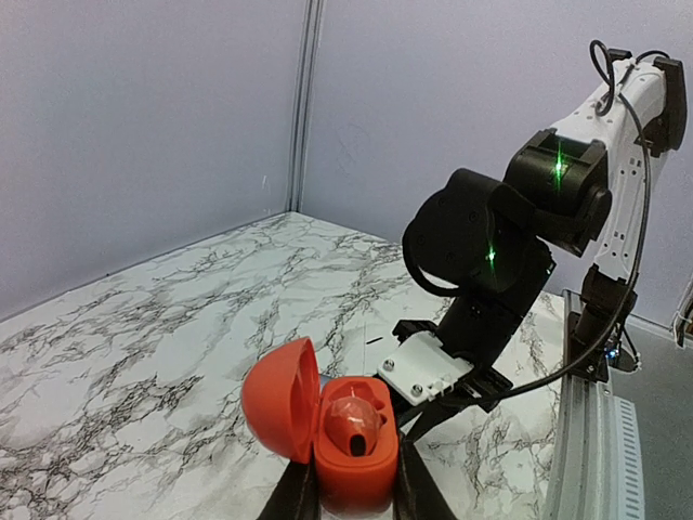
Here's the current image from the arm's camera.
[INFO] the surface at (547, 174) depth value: 237 millimetres
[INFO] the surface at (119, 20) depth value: 424 millimetres
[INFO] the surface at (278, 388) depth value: 79 millimetres
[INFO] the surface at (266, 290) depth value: 573 millimetres
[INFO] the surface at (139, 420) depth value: 305 millimetres
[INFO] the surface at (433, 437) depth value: 343 millimetres
